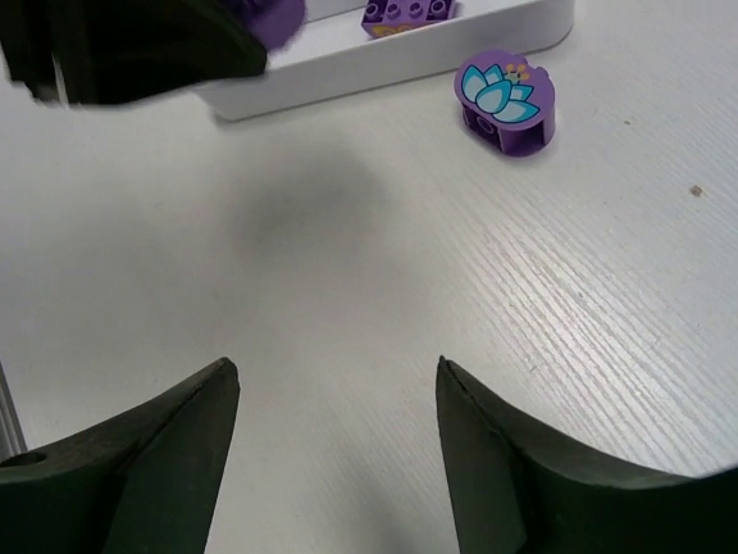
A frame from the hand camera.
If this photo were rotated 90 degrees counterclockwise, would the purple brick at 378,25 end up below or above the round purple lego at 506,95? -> below
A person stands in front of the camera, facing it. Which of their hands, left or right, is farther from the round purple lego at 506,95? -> right
